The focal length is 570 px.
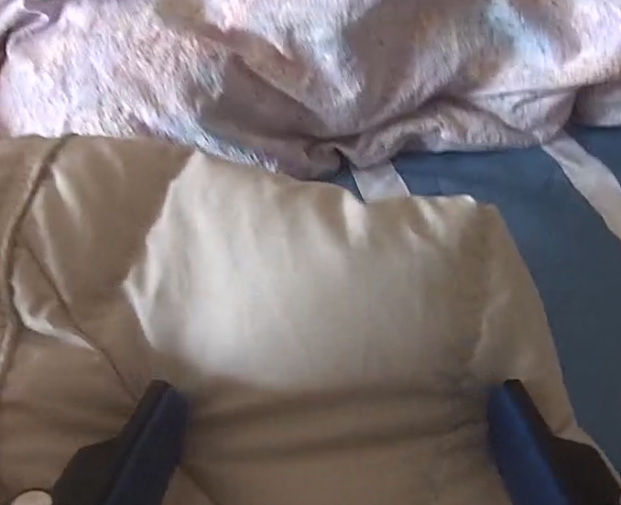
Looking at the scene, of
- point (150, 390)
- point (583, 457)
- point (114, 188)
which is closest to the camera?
point (583, 457)

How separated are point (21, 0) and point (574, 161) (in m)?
0.377

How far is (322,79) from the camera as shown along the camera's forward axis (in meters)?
0.307

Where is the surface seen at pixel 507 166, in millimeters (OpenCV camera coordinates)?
(124, -55, 337)

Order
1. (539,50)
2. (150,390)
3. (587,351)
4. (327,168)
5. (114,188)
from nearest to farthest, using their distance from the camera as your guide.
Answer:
(150,390) → (114,188) → (587,351) → (539,50) → (327,168)

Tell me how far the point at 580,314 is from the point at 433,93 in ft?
0.530

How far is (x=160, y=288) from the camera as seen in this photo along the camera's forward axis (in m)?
0.121

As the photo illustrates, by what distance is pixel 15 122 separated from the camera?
327 millimetres

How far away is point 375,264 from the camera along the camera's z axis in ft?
0.383

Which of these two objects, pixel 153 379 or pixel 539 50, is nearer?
pixel 153 379

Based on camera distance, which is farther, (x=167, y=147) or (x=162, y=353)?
(x=167, y=147)

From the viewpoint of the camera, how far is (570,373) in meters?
0.216

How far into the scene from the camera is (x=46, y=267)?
0.120 m

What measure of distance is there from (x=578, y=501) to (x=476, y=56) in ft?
0.953

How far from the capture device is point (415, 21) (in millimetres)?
289

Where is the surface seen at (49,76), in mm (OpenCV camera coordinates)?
(-162, -108, 308)

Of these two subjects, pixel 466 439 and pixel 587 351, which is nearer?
pixel 466 439

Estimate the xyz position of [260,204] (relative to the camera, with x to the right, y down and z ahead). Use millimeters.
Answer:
(-11, -11, 125)

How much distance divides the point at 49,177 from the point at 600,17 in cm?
30.6

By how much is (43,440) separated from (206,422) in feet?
0.114

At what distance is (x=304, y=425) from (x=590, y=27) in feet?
0.975

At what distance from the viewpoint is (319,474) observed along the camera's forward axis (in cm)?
10.9

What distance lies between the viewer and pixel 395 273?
117mm
